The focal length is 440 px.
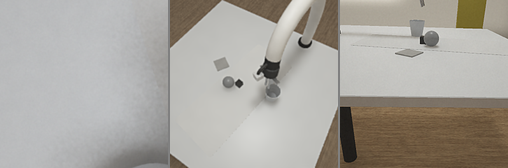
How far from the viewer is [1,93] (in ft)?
0.943

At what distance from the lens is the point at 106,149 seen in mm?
272

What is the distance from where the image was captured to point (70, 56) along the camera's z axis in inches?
10.86

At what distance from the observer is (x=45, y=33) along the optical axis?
0.917ft

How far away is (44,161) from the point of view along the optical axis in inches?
11.08
